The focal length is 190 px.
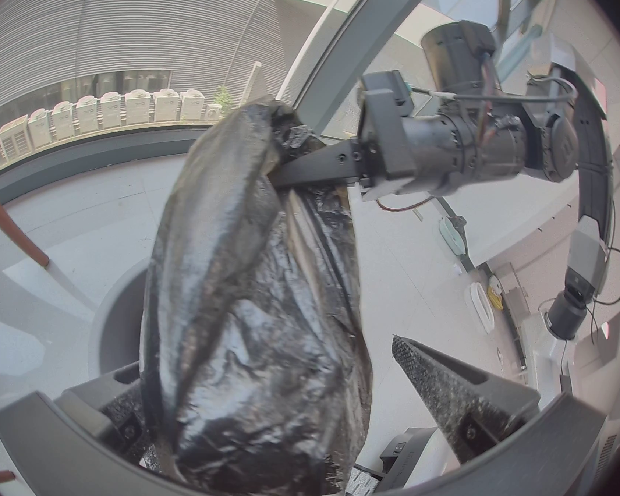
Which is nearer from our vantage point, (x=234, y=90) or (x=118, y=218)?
(x=118, y=218)

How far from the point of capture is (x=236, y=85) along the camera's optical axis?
50.3 cm

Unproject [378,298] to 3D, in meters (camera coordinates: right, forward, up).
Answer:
(0.245, 0.655, -0.178)

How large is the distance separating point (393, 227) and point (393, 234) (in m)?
0.059

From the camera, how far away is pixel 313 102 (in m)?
0.673

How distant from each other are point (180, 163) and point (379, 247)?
32.54 inches

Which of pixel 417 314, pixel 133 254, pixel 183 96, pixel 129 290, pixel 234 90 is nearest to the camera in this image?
pixel 129 290

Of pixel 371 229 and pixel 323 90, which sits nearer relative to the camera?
pixel 323 90

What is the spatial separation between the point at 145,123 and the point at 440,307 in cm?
150.1

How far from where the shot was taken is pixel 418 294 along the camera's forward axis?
83.4 cm

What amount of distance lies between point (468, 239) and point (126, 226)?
2708mm

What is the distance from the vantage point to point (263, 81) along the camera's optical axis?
54.9 cm

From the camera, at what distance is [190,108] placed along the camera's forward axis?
0.471 metres

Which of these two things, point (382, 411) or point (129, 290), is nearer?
point (129, 290)

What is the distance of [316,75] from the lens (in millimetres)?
609

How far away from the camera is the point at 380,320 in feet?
1.979

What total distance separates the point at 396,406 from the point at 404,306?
0.375 metres

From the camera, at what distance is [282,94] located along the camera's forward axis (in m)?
0.656

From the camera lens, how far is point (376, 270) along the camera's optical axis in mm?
733

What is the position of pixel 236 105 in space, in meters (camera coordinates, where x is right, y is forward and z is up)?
(-0.265, 0.576, 0.534)

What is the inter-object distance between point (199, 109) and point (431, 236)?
5.422 feet

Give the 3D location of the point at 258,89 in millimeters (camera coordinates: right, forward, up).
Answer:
(-182, 570, 594)

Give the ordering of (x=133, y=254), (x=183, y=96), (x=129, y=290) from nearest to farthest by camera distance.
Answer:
(x=129, y=290) → (x=133, y=254) → (x=183, y=96)
